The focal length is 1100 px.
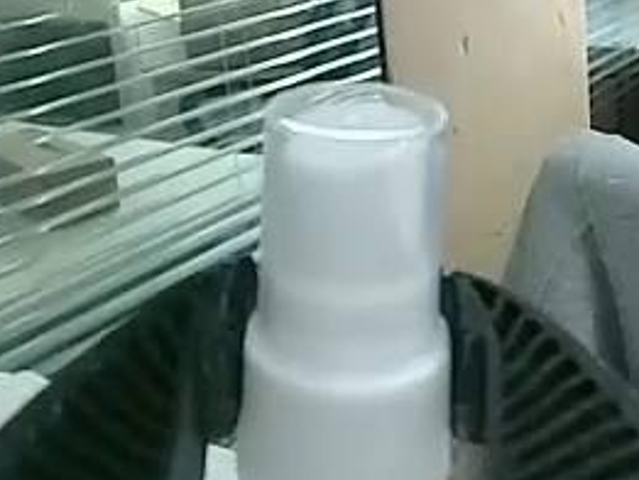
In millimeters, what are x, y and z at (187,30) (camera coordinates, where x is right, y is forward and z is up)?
(-115, 951, 181)

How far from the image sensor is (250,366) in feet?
0.425

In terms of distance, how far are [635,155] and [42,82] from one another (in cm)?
48.9

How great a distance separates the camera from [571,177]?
1.832 ft

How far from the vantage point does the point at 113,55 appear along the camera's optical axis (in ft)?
2.943

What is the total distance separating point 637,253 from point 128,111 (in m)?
0.509

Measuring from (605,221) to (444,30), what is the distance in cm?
54.4

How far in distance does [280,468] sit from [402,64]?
903 mm

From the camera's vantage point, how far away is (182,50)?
956 millimetres

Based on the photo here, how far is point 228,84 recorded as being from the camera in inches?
39.55

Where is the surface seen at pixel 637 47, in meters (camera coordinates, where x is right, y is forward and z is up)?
(0.483, 1.628, 0.290)

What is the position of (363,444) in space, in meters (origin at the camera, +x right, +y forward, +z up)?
(0.005, 0.128, -0.023)

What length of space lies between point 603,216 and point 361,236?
0.455 m

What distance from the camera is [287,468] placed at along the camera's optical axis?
0.130 metres

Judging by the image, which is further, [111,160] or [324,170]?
[111,160]

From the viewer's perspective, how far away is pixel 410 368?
127mm

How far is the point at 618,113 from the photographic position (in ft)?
5.293

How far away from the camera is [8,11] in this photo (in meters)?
0.816

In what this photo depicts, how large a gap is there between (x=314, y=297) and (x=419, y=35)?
0.927m
